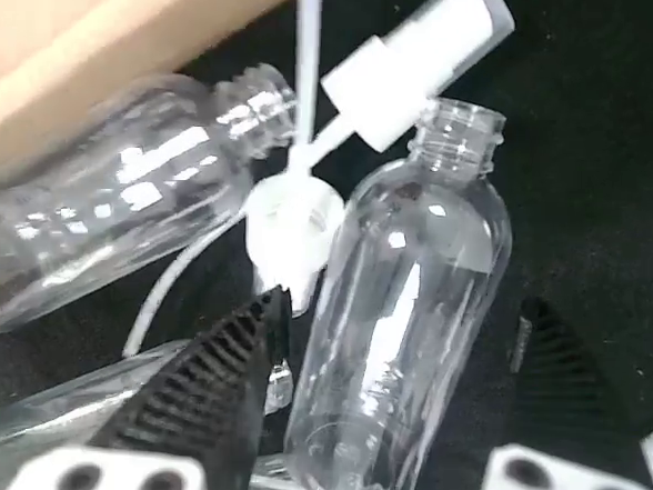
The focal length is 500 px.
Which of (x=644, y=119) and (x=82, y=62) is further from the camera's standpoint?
(x=644, y=119)

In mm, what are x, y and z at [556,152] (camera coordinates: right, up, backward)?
(61, 24, -133)

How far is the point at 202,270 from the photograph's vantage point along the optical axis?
0.170m

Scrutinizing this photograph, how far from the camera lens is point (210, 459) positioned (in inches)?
3.41

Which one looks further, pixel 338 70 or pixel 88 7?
pixel 88 7

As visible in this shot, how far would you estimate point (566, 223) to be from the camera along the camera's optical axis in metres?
0.140

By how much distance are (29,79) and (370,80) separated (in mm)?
73

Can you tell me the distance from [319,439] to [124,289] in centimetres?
8.7

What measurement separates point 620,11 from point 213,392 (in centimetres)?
12.6

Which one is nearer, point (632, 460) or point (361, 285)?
point (632, 460)

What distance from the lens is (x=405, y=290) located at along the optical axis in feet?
0.410

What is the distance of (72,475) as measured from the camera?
78 mm

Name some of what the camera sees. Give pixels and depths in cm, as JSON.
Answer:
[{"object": "open-necked bottle", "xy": [398, 342], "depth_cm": 12.9}]

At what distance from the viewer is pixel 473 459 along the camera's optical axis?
177mm

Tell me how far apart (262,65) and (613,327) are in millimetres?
124

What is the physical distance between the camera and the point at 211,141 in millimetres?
126

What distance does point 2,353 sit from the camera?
205 millimetres

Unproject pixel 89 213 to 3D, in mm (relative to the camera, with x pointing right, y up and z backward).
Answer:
(-62, 8, -132)
